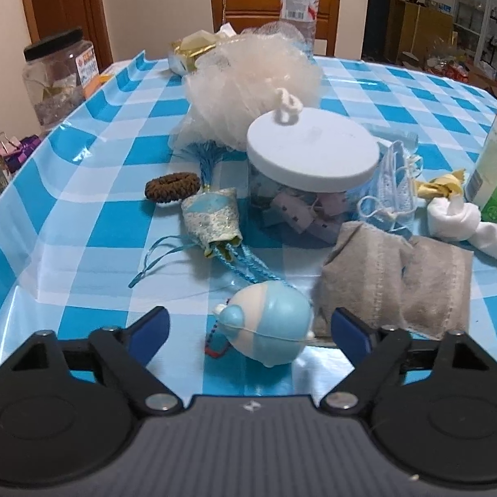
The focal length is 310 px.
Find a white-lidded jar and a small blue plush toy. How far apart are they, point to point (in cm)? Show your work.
White-lidded jar: at (313, 162), depth ≈ 19.1 cm
Small blue plush toy: at (265, 321), depth ≈ 15.1 cm
Offset in the image plane ≈ 9.7 cm
Depth offset = 19.1 - 15.1 = 4.0 cm
Straight-line distance = sqrt(offset in the image plane^2 + depth offset^2) = sqrt(9.7^2 + 4.0^2) = 10.5 cm
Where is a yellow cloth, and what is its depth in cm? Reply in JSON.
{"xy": [447, 184], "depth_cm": 24.2}
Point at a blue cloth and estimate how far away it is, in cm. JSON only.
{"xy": [55, 256], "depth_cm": 22.6}
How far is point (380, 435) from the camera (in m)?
0.047
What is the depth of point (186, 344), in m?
0.185
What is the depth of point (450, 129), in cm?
38.8
